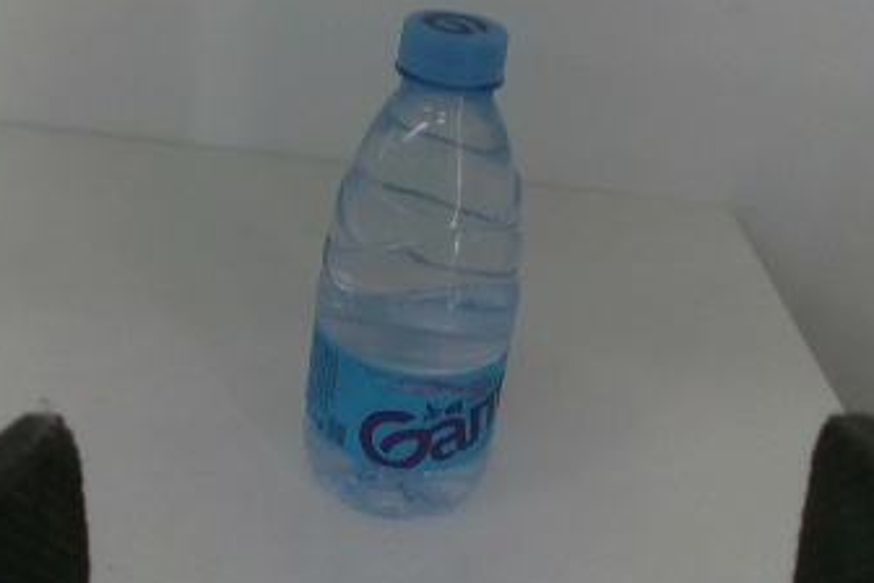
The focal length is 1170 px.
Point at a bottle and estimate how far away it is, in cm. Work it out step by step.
Position in the image: (420, 284)
Edge pixels: (386, 512), (457, 13)
Apparent size = sqrt((457 - 386)**2 + (512 - 13)**2) = 504 px
True size ~ 16.3 cm
Distance from the camera = focal length * true size / apparent size = 1170 * 16.3 / 504 = 37.8 cm
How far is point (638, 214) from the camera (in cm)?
64.7
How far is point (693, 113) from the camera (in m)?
0.632
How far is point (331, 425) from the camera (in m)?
0.378
